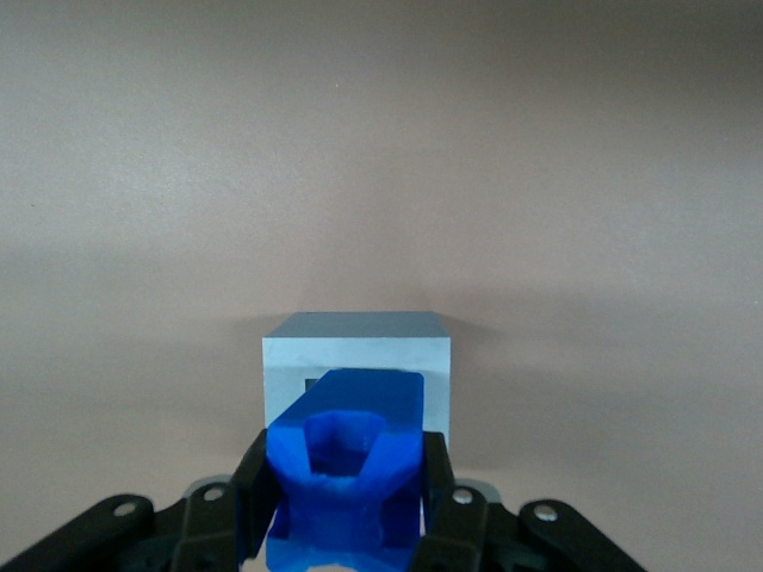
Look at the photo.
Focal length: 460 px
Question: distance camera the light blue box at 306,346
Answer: Approx. 219 millimetres

